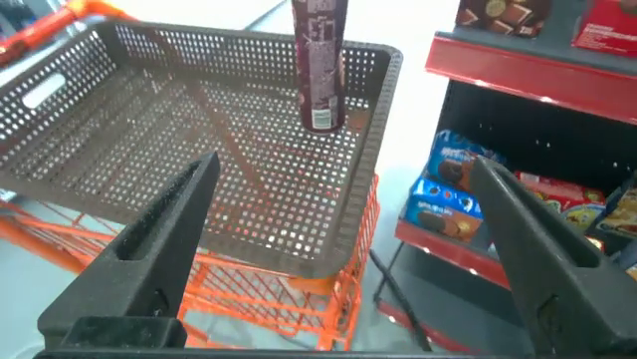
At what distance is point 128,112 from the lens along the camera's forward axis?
0.511 m

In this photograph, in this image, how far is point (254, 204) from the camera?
393 millimetres

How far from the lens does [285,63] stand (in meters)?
0.509

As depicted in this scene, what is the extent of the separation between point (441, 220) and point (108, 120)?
60.8 cm

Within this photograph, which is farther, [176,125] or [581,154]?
[581,154]

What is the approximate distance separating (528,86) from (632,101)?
87 mm

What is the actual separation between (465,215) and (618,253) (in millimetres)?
260

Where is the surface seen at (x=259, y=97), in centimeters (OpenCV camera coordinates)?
(-9.4, -13.8, 51.9)

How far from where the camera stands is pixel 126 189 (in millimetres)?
417

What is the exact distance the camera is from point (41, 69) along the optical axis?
48.2 cm

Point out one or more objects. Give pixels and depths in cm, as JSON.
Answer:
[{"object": "brown perforated basket", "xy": [148, 120], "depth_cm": 49.7}]

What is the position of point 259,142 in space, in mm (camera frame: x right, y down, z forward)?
(-82, -59, 456)

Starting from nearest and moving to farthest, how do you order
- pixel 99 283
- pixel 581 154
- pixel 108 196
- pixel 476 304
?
pixel 99 283 < pixel 108 196 < pixel 581 154 < pixel 476 304

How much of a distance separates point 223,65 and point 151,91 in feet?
0.422

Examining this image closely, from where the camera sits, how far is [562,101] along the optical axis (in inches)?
13.00

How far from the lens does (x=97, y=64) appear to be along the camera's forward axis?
1.814 feet

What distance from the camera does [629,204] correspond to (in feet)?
1.892

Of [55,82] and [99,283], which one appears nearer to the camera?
[99,283]
